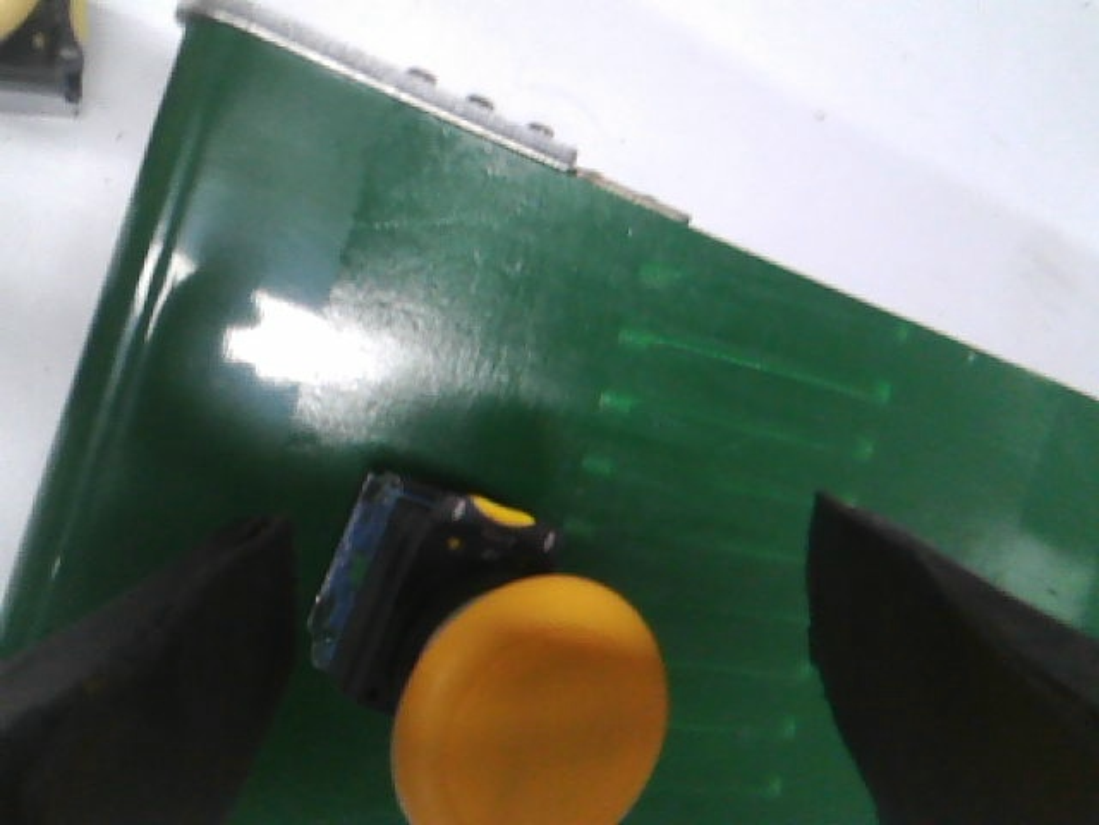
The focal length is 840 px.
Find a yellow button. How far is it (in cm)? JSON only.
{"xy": [533, 714], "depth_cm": 12.1}
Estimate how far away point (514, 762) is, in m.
0.120
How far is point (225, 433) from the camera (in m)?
0.164
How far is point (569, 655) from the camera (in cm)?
12.3
